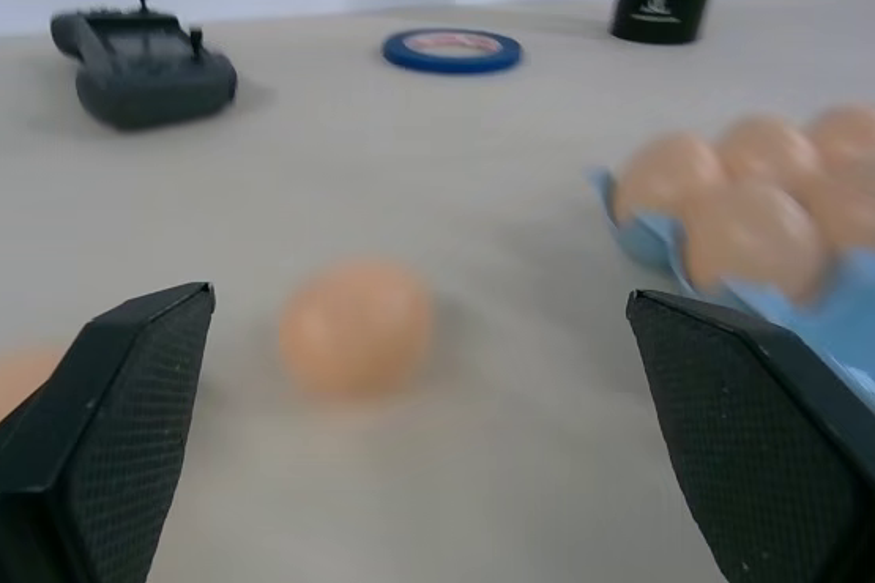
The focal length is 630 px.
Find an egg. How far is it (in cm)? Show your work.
Position in the image: (675, 167)
Endpoints: (613, 218), (708, 145)
Apparent size = √((708 − 613)² + (218 − 145)²) = 120 px
True size ≈ 4.4 cm
Depth = focal length × true size ÷ apparent size = 630 × 4.4 ÷ 120 = 23.1 cm
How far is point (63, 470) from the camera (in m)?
0.057
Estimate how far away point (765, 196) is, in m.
0.200
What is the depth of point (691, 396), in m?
0.083
